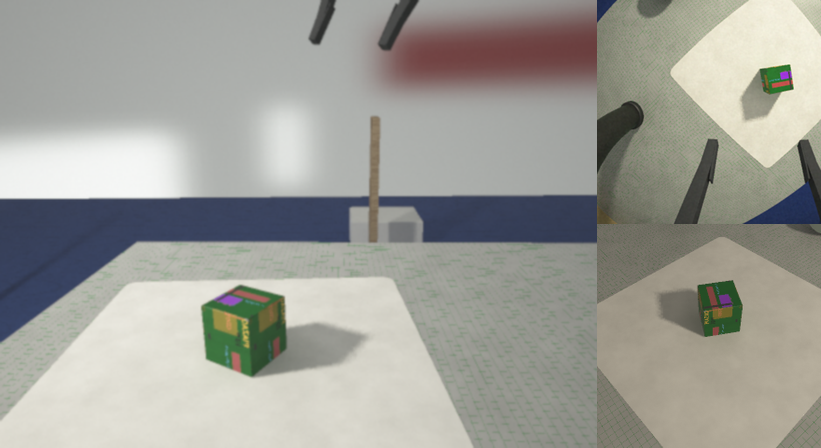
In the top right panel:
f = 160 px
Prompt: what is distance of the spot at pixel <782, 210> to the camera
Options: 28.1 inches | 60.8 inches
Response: 60.8 inches

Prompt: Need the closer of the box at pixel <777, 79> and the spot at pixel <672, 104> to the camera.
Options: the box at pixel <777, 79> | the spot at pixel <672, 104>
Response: the box at pixel <777, 79>

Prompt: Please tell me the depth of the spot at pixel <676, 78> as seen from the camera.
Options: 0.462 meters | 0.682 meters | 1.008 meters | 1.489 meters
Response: 0.462 meters

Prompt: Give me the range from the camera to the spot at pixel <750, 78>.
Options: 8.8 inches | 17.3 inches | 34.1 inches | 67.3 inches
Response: 17.3 inches

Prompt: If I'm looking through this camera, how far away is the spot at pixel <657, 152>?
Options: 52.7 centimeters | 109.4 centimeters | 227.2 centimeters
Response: 52.7 centimeters

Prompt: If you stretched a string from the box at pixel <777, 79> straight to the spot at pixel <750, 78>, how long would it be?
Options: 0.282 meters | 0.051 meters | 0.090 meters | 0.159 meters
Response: 0.090 meters

